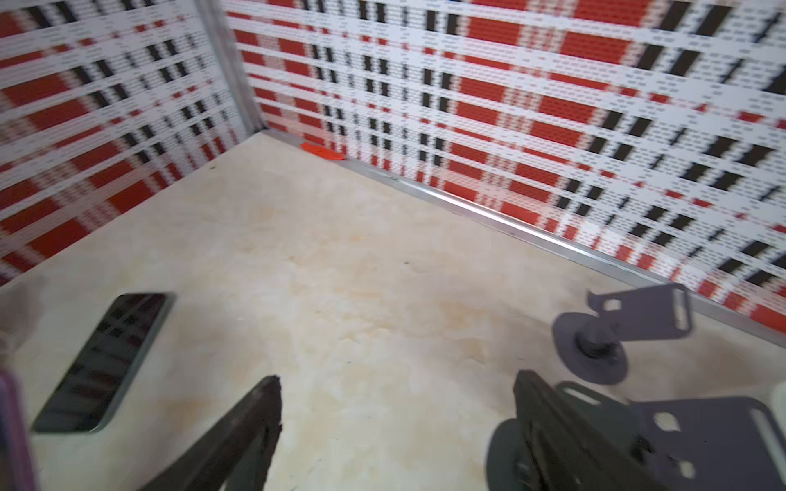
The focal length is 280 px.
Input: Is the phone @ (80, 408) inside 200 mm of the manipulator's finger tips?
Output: no
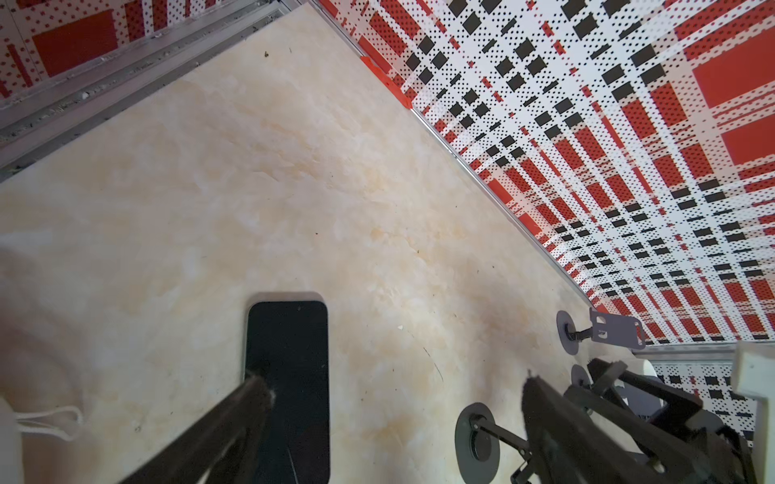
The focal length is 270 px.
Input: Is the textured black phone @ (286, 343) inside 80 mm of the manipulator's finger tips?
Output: no
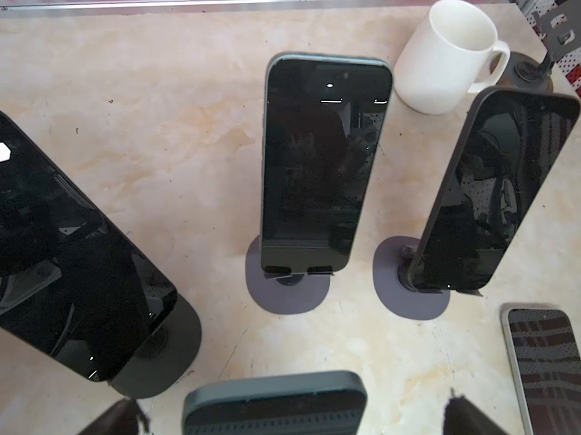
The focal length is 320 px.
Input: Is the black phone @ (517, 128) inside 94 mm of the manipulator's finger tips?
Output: no
